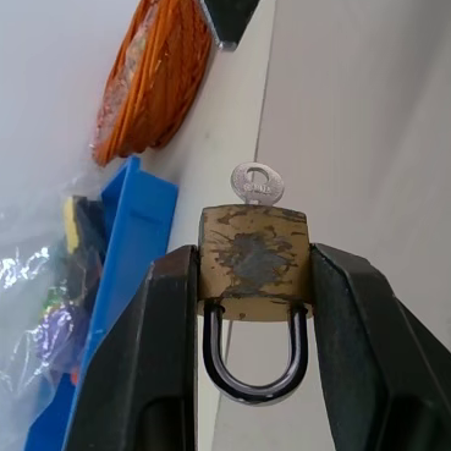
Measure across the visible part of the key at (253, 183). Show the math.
Actual span: about 1.3 cm
Edge pixels: (230, 183), (282, 183)
Apparent span = 282 - 230 = 52 px
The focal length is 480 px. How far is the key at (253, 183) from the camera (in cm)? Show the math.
Depth = focal length * actual span / apparent span = 480 * 1.3 / 52 = 12.0 cm
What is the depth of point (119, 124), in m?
0.501
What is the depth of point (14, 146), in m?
0.643
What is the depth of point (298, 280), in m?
0.093
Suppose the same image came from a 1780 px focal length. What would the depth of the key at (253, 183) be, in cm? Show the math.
Depth = focal length * actual span / apparent span = 1780 * 1.3 / 52 = 44.5 cm
